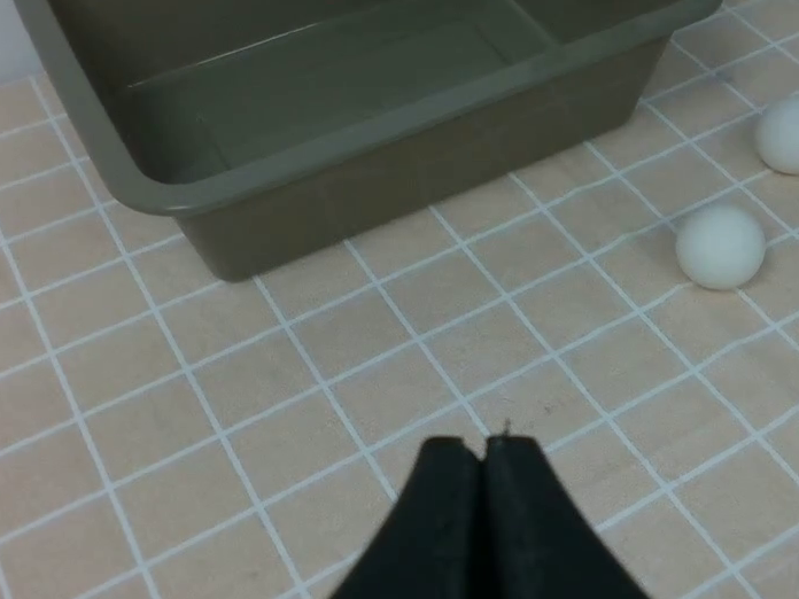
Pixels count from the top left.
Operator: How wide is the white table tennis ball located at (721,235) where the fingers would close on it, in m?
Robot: 0.040
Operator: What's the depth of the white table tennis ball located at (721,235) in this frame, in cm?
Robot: 47.6
